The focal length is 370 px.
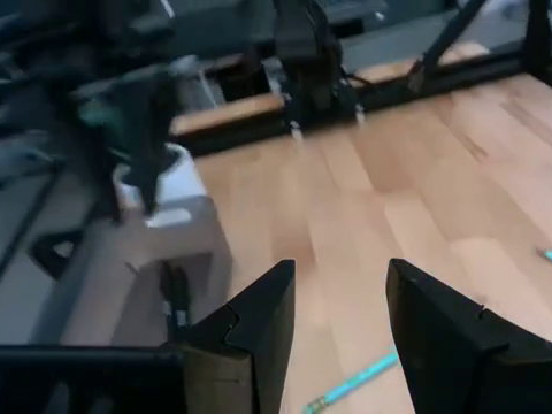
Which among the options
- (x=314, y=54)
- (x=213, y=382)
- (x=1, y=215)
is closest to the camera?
(x=213, y=382)

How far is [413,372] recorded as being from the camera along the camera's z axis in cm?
8.2

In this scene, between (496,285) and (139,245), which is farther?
(139,245)

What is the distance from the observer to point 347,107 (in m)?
0.603

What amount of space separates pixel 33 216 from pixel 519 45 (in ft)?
8.069

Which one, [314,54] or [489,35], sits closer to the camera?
[314,54]

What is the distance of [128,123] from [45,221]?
7.492ft

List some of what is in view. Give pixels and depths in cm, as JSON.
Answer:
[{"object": "grey bin", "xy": [177, 296], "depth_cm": 40.8}]

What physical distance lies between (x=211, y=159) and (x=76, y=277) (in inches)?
12.01

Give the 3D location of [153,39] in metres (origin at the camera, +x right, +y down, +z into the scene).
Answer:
(-0.070, -0.096, 0.220)

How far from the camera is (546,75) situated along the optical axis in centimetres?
56.6

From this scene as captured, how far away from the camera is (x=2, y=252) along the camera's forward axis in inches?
80.65

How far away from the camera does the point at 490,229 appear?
0.377 meters

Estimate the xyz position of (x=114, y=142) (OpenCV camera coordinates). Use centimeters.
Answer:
(-9.8, -4.0, 23.6)

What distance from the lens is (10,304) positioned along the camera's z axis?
1.725m

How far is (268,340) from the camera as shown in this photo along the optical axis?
6.6cm

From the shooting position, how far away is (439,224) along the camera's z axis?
0.401 m

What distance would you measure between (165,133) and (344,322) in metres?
0.230
